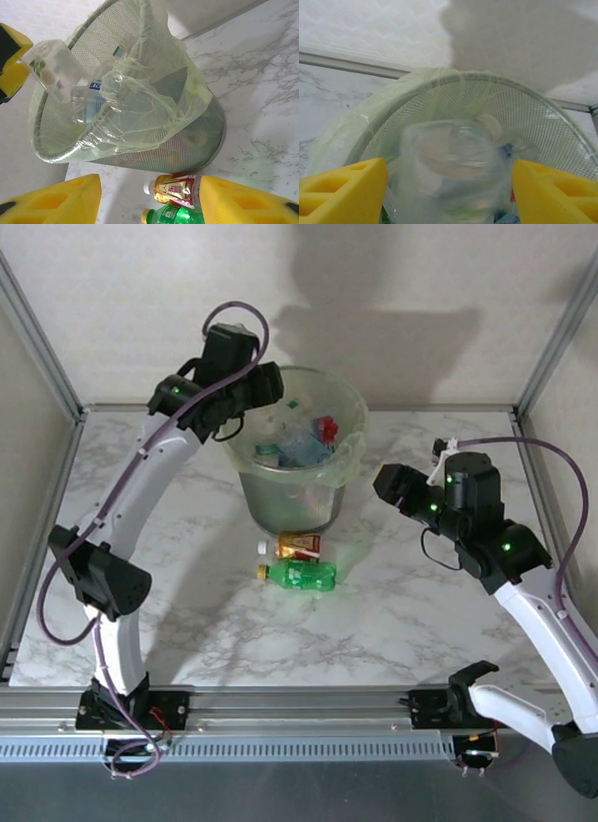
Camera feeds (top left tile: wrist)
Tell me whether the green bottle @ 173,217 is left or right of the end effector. right
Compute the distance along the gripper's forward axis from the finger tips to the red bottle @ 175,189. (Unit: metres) approx. 0.183 m
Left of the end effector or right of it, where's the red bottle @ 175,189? right
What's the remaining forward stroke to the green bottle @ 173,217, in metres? approx. 0.150 m
